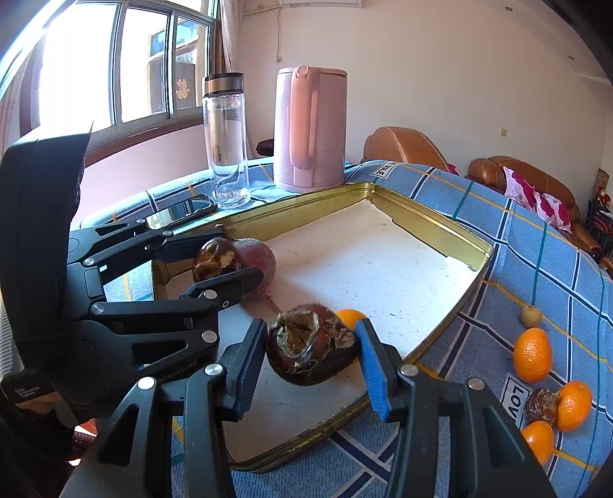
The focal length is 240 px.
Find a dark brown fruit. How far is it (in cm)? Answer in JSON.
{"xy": [309, 344], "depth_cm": 9.8}
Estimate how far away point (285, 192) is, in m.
0.40
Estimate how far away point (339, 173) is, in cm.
41.2
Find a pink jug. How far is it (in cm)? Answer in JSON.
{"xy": [311, 95], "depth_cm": 26.0}
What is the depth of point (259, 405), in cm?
12.2
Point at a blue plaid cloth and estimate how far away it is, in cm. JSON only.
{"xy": [482, 344], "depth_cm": 15.7}
